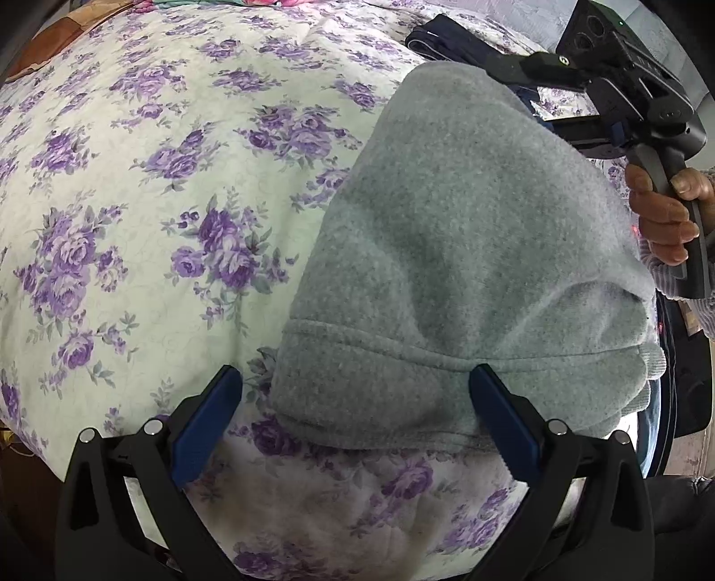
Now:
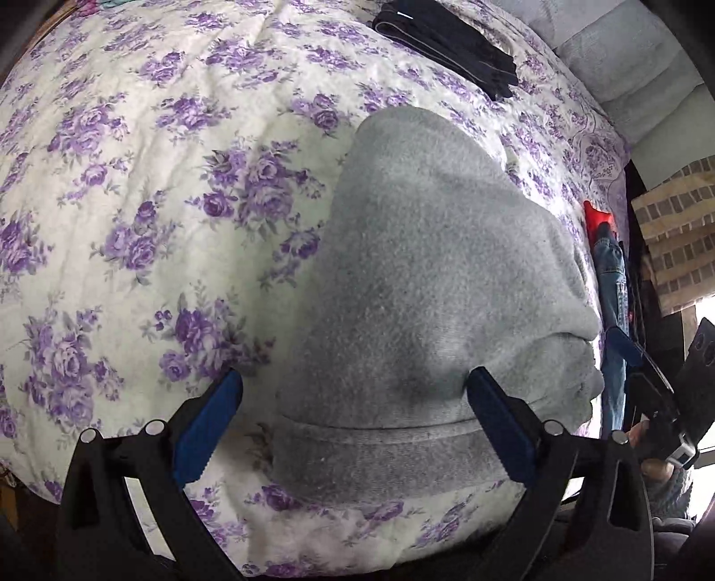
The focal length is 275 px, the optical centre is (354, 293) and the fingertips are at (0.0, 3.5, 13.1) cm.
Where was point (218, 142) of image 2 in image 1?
[268, 100]
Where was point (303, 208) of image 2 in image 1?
[340, 154]
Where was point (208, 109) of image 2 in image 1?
[260, 80]
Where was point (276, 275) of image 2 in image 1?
[309, 201]
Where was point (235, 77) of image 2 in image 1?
[285, 62]
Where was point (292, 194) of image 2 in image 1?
[330, 143]
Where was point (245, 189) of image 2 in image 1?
[288, 134]
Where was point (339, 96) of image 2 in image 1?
[376, 86]
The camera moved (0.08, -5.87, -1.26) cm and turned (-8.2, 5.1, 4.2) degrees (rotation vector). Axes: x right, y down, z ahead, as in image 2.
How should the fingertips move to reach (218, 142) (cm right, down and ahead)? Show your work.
Match in image 1: (268, 100)
Lens distortion: too large to triangulate
Estimated depth ~ 14.4 cm
Right of the camera ~ -8.9 cm
Down from the camera ~ -9.9 cm
From the fingertips = (right, down, depth) - fingertips = (-8.9, -9.9, 14.4) - (0.0, 3.5, 13.1) = (-8.9, -13.4, 1.3) cm
Is that point where the fingertips would close? no
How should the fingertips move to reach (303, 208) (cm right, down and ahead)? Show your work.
Match in image 1: (340, 154)
Lens distortion: too large to triangulate
Estimated depth ~ 15.6 cm
Right of the camera ~ -3.0 cm
Down from the camera ~ -5.0 cm
From the fingertips = (right, down, depth) - fingertips = (-3.0, -5.0, 15.6) - (0.0, 3.5, 13.1) = (-3.0, -8.5, 2.5) cm
Is that point where the fingertips would close? no
